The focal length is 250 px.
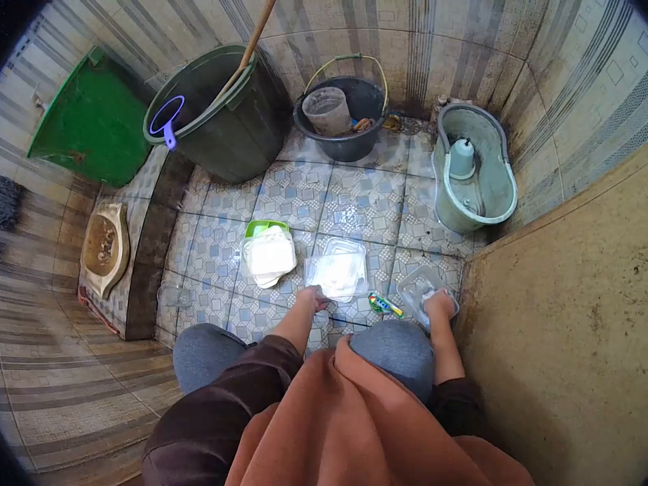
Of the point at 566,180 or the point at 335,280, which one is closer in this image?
the point at 566,180

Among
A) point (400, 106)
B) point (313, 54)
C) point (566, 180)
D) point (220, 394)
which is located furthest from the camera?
point (400, 106)

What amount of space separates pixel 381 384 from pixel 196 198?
38.61 inches

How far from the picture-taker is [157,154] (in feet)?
2.71

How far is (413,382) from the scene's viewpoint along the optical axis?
30.9 centimetres

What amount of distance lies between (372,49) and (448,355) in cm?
80.8

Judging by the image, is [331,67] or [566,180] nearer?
[566,180]

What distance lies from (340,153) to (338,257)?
367 mm

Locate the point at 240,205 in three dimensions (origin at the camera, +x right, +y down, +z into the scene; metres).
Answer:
(-0.312, -0.140, 0.887)

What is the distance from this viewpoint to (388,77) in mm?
655

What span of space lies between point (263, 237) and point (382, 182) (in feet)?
1.37

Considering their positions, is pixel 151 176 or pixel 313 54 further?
pixel 151 176

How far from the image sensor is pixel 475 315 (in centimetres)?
46.3

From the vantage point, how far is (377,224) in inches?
29.88

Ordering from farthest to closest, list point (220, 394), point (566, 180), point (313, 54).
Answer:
point (313, 54)
point (566, 180)
point (220, 394)

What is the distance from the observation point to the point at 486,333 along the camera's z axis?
38.5 centimetres

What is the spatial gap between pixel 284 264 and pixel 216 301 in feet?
1.11

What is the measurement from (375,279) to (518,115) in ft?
2.20

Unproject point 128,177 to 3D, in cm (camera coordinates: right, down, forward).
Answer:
(-89.7, -30.4, 84.5)

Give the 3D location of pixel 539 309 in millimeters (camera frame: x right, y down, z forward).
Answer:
(289, 88, 231)

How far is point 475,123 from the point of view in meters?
0.63

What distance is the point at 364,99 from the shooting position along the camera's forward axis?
73.7 centimetres

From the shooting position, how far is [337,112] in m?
0.66
